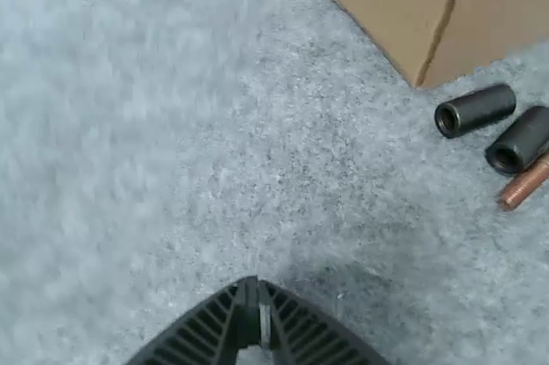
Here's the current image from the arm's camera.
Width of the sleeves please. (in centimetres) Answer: That'd be about 1.7 centimeters.
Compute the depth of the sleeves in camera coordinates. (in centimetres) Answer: Roughly 20.9 centimeters.
